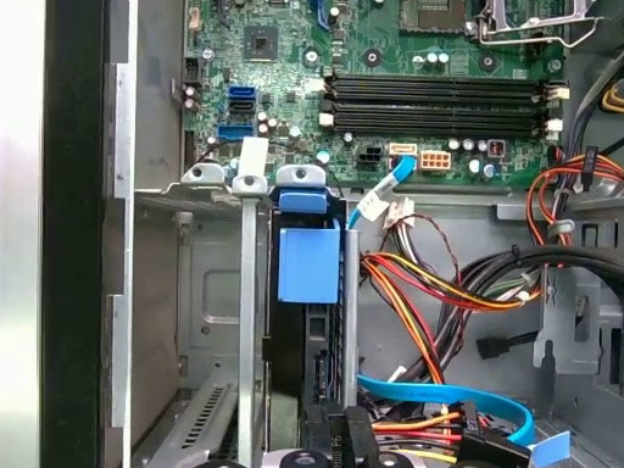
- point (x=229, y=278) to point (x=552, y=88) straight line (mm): 241
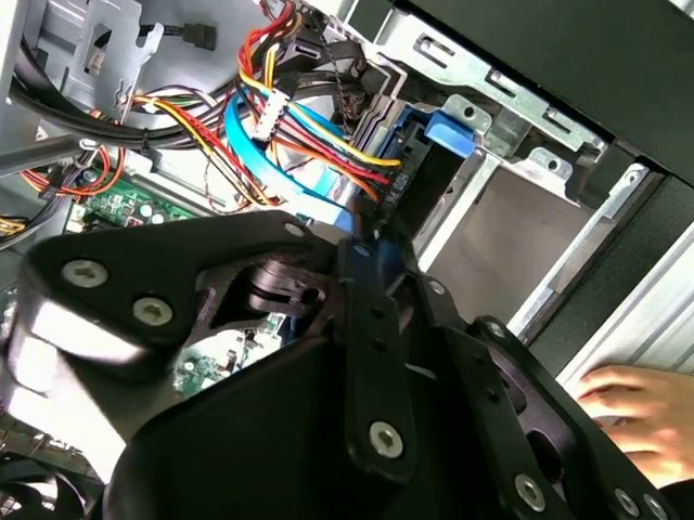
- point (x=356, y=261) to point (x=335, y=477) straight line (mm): 62
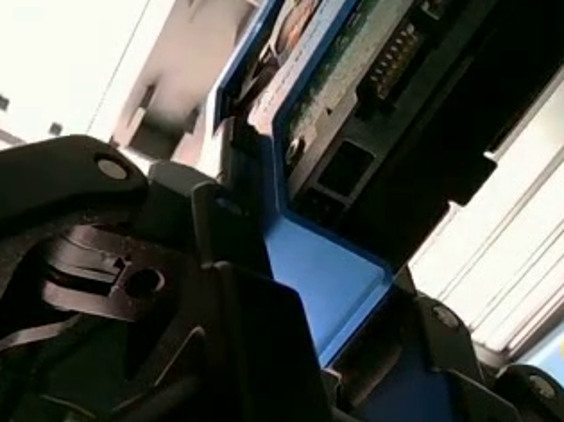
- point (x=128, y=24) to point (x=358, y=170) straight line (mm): 364
